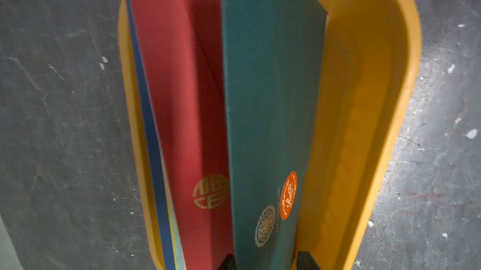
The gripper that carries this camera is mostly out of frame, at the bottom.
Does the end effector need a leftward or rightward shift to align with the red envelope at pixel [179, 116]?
Left
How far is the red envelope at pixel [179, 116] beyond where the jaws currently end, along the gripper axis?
31 mm
